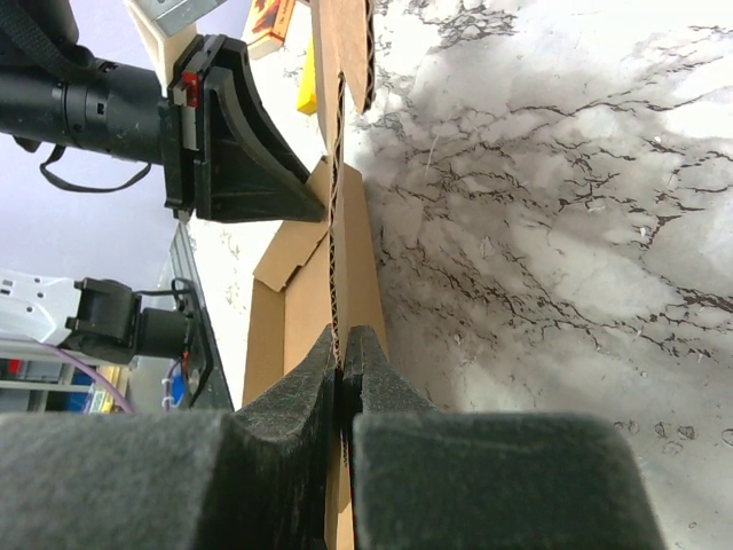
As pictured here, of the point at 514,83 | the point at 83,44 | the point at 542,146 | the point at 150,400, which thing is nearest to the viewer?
the point at 542,146

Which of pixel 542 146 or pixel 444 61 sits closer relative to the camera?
pixel 542 146

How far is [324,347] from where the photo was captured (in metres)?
0.119

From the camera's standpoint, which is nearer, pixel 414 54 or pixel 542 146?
pixel 542 146

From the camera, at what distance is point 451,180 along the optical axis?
0.253 metres

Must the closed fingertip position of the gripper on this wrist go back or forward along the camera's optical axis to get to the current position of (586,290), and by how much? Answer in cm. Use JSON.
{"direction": "forward", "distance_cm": 2.8}

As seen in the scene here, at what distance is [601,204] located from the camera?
17.9 centimetres

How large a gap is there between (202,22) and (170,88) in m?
0.534

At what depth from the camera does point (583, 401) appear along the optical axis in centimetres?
17.0

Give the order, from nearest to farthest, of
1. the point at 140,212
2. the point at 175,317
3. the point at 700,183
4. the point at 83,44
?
1. the point at 700,183
2. the point at 175,317
3. the point at 83,44
4. the point at 140,212

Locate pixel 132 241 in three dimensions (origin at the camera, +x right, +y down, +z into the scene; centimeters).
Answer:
(-42.0, -6.4, 79.7)

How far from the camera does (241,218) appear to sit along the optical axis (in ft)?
1.032

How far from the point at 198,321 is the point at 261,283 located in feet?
0.798

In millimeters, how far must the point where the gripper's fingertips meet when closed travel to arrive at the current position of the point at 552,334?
91

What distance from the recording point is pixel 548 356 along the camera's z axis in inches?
7.28

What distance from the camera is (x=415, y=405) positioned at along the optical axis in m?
0.082

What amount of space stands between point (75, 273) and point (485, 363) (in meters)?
0.810

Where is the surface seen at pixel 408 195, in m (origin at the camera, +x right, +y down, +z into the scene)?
(0.025, -0.051, 0.283)

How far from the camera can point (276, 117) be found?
50.9cm

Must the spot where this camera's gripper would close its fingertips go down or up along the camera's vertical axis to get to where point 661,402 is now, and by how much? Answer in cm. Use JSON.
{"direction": "down", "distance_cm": 2.4}

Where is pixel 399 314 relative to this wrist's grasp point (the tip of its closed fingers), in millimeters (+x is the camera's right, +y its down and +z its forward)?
(25, 4, 118)

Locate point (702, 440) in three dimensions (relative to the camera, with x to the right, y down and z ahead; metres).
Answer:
(0.103, 0.050, 0.138)

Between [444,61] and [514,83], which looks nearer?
[514,83]

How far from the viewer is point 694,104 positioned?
158 millimetres

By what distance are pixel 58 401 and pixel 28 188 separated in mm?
2233

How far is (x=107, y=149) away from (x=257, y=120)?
94 millimetres

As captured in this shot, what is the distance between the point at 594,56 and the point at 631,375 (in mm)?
136
